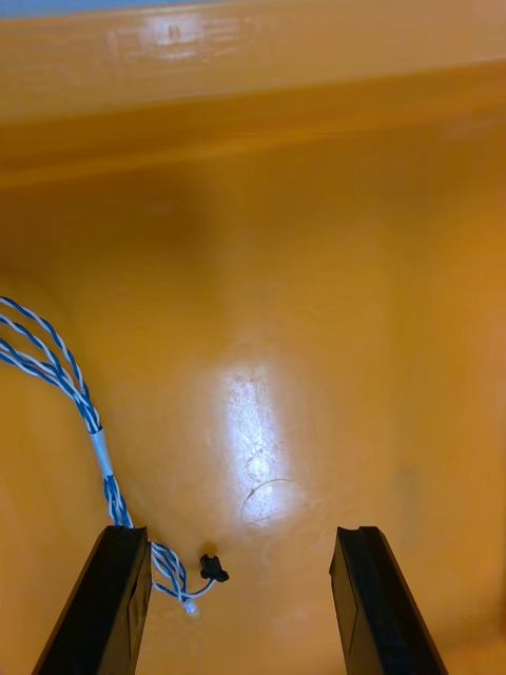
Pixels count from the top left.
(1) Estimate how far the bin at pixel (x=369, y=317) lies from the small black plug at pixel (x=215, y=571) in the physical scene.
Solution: 12.9 cm
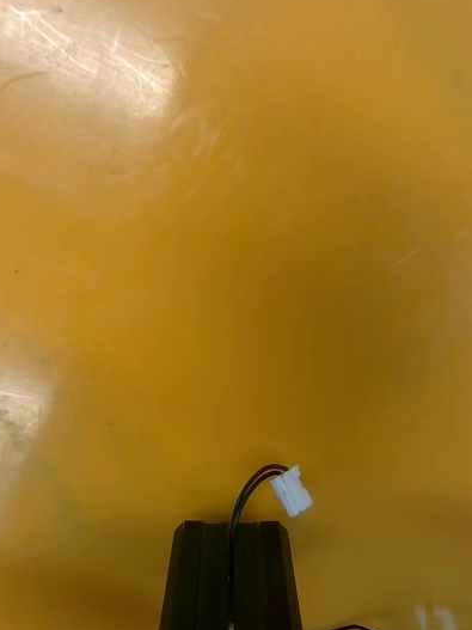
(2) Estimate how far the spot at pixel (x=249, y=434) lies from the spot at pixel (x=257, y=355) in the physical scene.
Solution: 1.7 cm
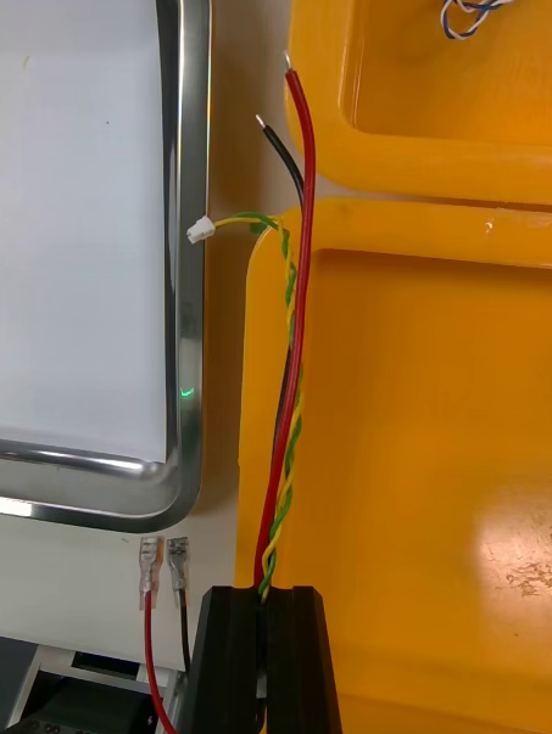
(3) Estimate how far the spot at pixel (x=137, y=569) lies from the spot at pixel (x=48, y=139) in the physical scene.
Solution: 23.6 cm
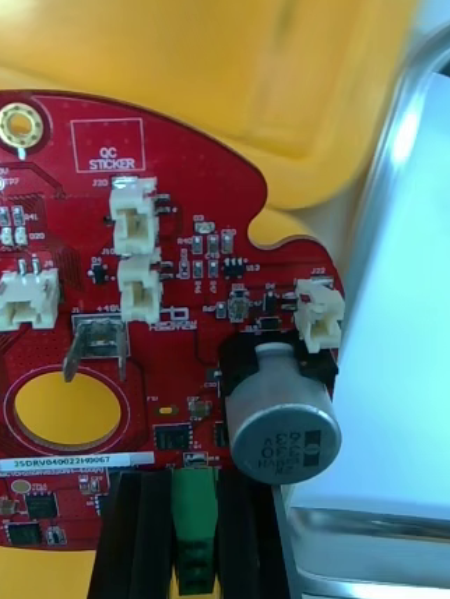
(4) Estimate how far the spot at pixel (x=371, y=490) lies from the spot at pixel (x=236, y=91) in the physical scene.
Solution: 20.8 cm
